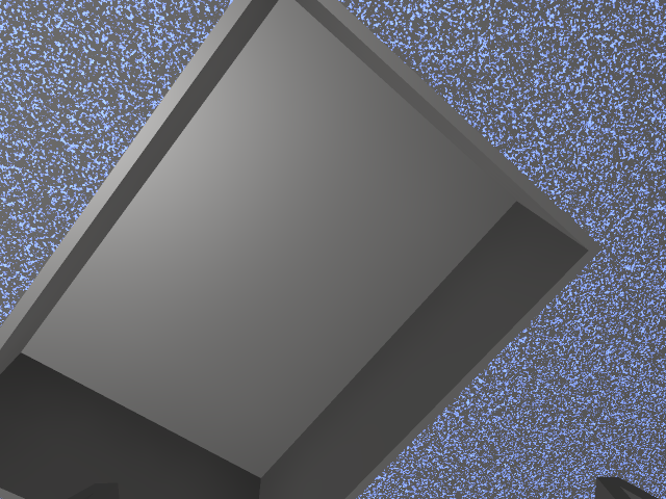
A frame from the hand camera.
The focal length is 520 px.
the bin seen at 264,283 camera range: 248mm
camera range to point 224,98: 217mm
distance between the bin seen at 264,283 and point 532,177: 136mm
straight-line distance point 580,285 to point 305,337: 145mm
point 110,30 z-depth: 209mm
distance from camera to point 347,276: 249mm
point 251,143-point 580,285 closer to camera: point 251,143
